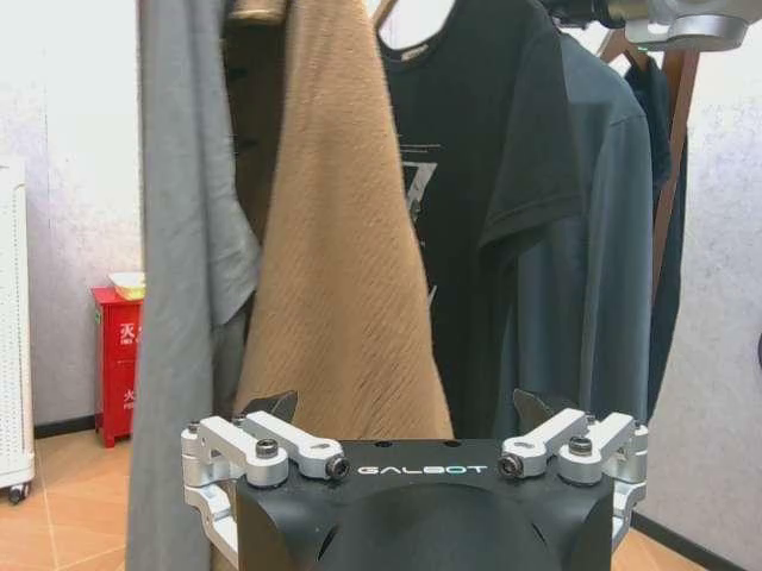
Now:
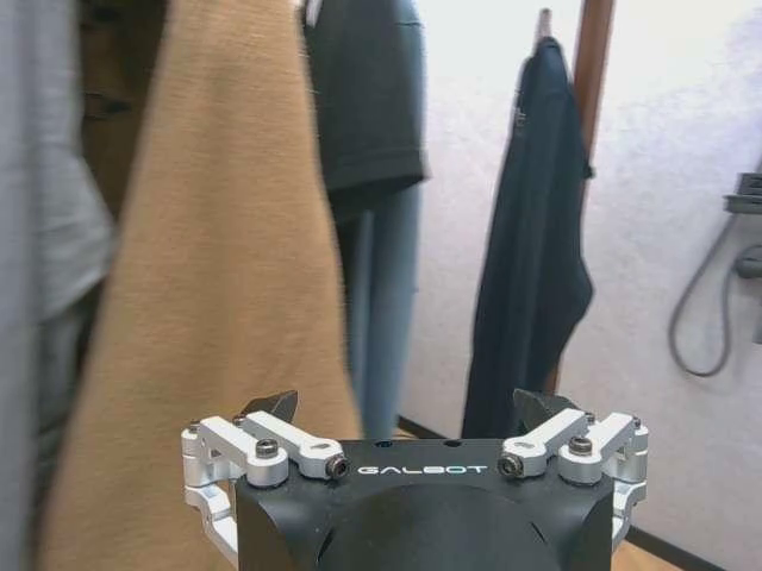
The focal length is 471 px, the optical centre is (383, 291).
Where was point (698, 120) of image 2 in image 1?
out of view
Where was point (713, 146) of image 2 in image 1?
out of view
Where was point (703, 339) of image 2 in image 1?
out of view
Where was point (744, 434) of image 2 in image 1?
out of view
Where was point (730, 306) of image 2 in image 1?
out of view
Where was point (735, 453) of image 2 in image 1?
out of view
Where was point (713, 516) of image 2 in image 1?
out of view
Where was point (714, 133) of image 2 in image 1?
out of view
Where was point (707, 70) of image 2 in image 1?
out of view
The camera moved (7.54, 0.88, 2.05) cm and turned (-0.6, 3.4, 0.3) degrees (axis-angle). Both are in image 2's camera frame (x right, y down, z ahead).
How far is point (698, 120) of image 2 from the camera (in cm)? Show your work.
Same point in image 1: out of view, so can't triangulate
Depth ~ 134.0 cm
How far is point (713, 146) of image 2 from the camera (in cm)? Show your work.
Same point in image 1: out of view, so can't triangulate
Depth ~ 132.2 cm
